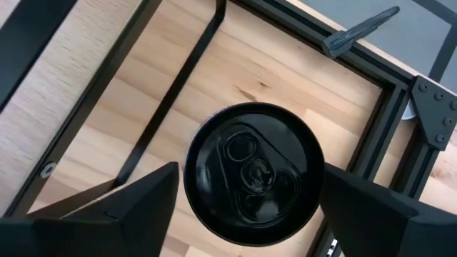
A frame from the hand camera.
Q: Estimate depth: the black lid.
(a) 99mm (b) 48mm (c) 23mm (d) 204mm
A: a
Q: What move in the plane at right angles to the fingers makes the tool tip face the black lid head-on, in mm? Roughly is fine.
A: right 2mm, then up 6mm
